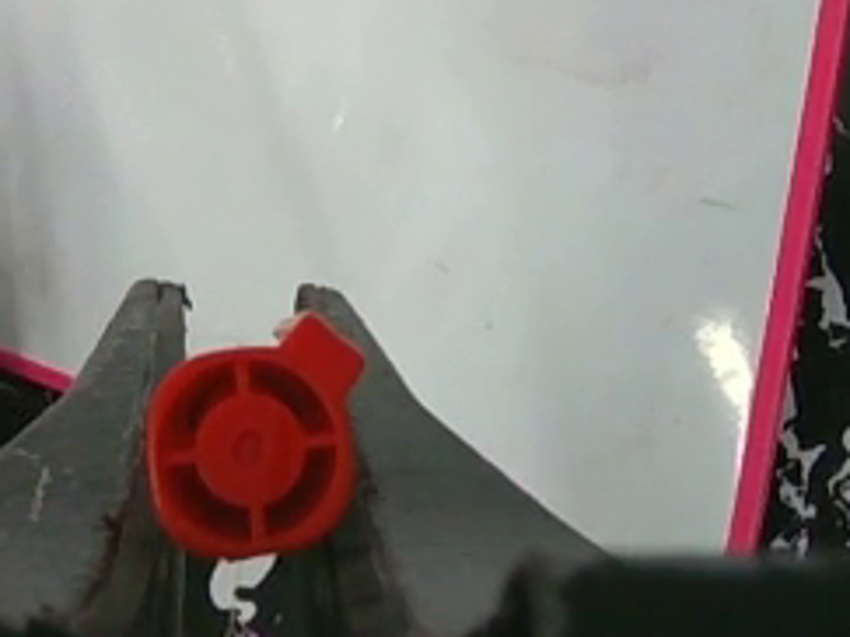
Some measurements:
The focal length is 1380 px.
Operator: Work out how far the red marker is from the camera's viewpoint. Answer in a sentence.
Robot: The camera's distance to the red marker comes out to 3.6 inches.
Operator: With the gripper opened to 1 inch, will the red marker fit between the fingers? Return a boolean.
Robot: True
